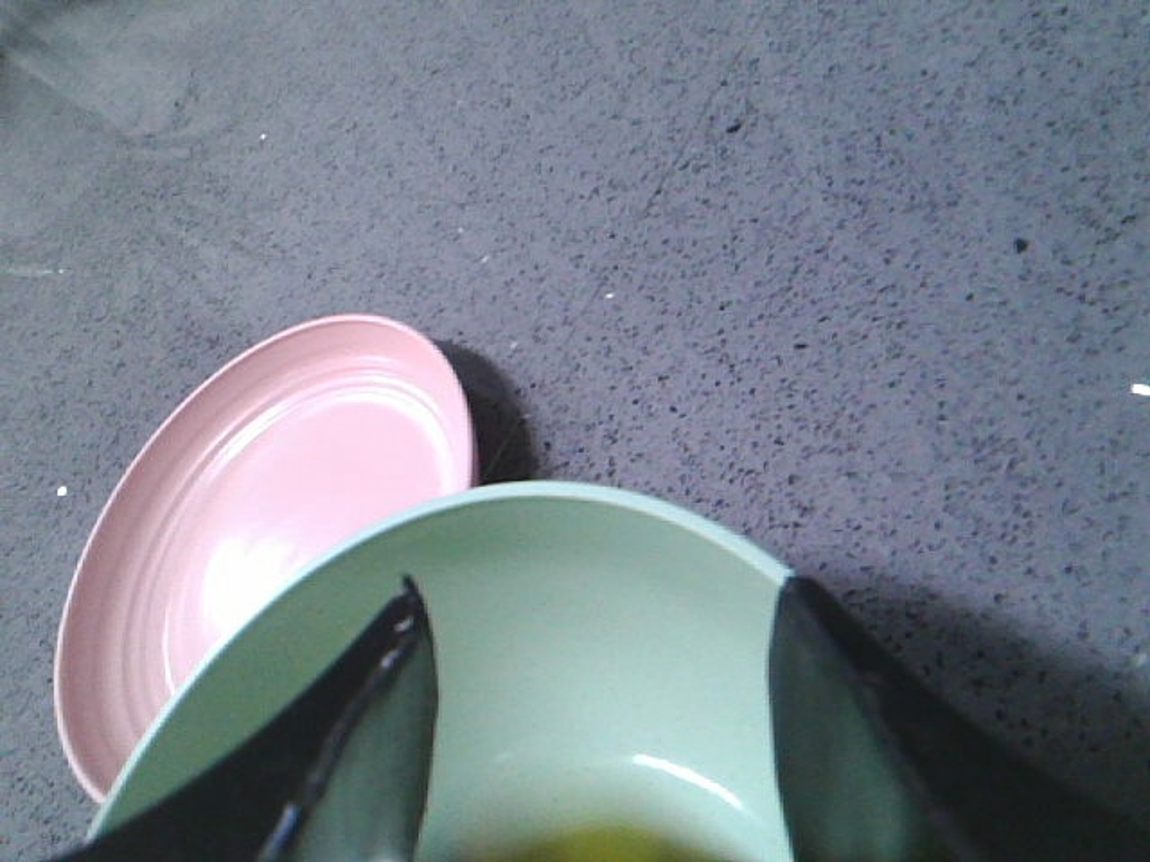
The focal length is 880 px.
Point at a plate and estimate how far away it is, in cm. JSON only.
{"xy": [286, 467], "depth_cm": 37.0}
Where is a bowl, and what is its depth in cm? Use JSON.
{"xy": [593, 575], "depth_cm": 19.1}
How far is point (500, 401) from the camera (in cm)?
33.8
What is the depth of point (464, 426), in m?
0.300
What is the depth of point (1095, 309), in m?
0.249
